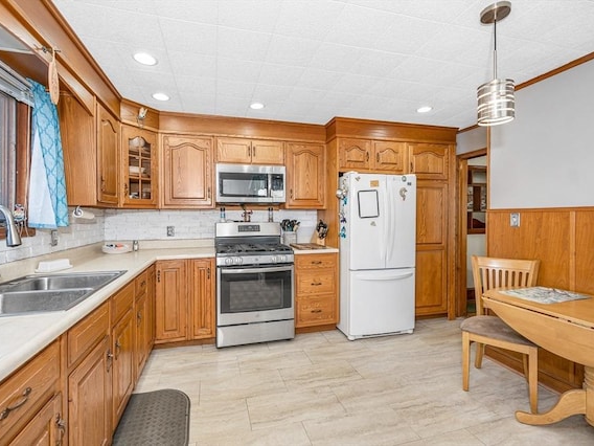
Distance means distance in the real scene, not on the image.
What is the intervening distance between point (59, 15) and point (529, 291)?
3.45 metres

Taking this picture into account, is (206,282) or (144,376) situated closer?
(144,376)

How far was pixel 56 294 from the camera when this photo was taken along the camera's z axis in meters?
1.61

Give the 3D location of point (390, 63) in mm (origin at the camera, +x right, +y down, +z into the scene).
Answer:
(680, -1160, 2165)

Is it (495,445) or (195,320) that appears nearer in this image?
(495,445)

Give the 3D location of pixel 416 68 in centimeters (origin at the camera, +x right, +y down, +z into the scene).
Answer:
(90, -116, 225)

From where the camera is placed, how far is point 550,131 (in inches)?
92.3

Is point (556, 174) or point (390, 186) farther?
point (390, 186)

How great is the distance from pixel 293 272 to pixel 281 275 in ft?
0.44

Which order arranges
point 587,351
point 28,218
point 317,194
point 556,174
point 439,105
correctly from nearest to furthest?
1. point 587,351
2. point 28,218
3. point 556,174
4. point 439,105
5. point 317,194

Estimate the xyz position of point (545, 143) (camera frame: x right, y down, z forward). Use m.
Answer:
(1.98, -0.63, 2.38)

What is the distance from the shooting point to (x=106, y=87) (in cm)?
243

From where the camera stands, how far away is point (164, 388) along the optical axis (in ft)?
7.44

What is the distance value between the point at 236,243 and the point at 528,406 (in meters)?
2.92

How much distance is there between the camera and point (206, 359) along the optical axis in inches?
109

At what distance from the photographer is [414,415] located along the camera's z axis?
2.00m

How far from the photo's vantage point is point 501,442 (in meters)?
1.76

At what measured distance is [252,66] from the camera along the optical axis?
219 cm

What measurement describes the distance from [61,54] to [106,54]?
0.36 m

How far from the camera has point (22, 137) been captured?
6.30 feet

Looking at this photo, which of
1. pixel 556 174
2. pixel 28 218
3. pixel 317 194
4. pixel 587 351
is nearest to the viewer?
pixel 587 351

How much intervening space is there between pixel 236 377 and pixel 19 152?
7.37ft

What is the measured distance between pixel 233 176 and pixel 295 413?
7.70 feet
